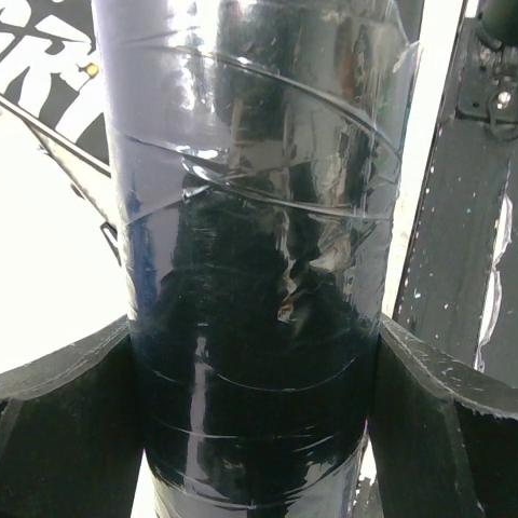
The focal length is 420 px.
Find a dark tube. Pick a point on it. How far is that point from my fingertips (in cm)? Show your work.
Where the fingertips would meet: at (263, 312), depth ≈ 14.9 cm
Dark tube: at (258, 112), depth ≈ 7.0 cm
Forward = object depth − fingertip depth = 7.0 − 14.9 = -7.9 cm
Right of the fingertips ≈ 0.2 cm
Down from the fingertips ≈ -4.3 cm
Straight-line distance = √(forward² + right² + down²) = √((-7.9)² + 0.2² + (-4.3)²) = 9.0 cm
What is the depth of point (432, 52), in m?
0.400
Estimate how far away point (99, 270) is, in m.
0.376
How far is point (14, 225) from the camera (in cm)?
40.5
